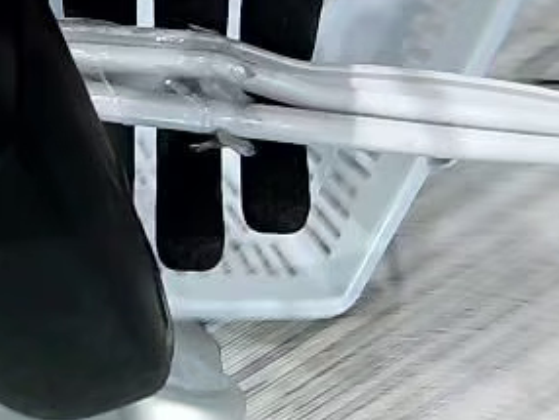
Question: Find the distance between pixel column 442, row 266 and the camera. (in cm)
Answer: 64.3

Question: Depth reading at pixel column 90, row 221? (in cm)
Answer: 6.3

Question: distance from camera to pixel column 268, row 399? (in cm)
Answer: 62.1

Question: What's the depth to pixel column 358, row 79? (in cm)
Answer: 10.4

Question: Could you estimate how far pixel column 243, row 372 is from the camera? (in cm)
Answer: 62.3

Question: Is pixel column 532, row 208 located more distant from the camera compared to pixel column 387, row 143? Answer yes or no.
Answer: yes

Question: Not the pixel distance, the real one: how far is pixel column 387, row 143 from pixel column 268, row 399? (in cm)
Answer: 55.0

